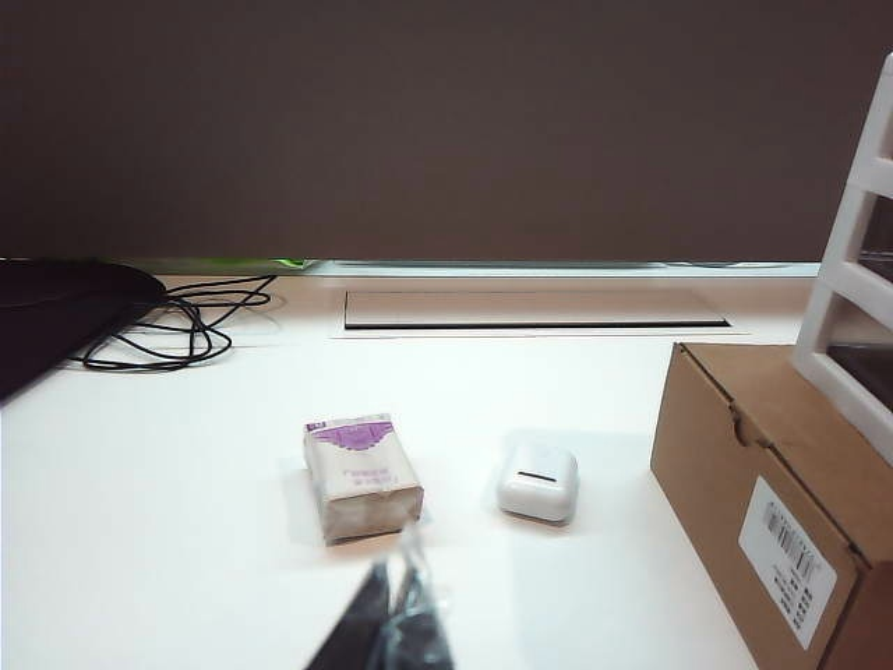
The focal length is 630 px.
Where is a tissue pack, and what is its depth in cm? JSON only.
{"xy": [360, 476], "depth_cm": 32.6}
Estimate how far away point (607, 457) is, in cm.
40.5
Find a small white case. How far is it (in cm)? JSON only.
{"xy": [540, 482], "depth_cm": 34.4}
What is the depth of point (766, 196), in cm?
66.6
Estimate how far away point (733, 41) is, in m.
0.586
